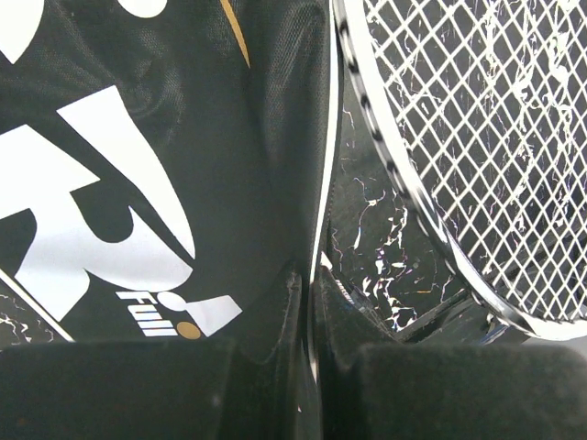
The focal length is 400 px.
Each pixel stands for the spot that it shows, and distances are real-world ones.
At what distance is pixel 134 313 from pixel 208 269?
0.166 feet

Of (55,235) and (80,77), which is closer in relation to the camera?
(80,77)

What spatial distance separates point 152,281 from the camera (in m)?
0.236

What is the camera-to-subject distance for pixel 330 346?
74 mm

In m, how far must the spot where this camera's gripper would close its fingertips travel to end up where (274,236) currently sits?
0.106

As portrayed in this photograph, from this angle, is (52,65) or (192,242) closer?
(52,65)

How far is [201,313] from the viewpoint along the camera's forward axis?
0.258m

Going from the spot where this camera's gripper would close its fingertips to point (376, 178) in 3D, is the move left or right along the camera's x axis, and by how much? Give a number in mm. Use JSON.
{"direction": "right", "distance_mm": 56}

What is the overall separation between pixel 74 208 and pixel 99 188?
16 millimetres

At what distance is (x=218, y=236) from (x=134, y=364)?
0.209 meters

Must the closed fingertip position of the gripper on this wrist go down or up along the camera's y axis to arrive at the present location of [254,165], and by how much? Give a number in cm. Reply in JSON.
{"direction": "up", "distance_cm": 5.0}

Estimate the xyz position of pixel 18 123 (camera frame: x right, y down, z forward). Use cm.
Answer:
(-12.3, -4.3, 18.3)

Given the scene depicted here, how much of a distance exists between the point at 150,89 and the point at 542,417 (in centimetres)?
20.6

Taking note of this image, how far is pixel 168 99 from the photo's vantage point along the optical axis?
0.661 ft

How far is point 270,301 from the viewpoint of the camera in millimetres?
103

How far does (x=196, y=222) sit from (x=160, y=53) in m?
0.090

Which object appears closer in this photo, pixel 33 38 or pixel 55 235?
pixel 33 38

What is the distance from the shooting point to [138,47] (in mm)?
189

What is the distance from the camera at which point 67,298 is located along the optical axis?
226 millimetres

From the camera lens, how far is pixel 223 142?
0.219 metres

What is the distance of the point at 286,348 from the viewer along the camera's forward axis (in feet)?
0.240

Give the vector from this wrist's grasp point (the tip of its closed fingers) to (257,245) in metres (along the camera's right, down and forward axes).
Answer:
(-0.028, -0.003, 0.104)

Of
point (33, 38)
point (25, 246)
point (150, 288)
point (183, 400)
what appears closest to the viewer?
point (183, 400)

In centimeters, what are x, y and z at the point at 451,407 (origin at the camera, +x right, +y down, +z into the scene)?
(1.2, 1.4, 3.0)

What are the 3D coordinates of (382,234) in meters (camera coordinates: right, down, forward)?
(0.071, 0.011, 0.315)

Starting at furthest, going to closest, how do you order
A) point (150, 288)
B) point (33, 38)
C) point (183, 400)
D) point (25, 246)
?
point (150, 288), point (25, 246), point (33, 38), point (183, 400)

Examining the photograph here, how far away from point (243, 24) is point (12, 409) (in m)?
0.200
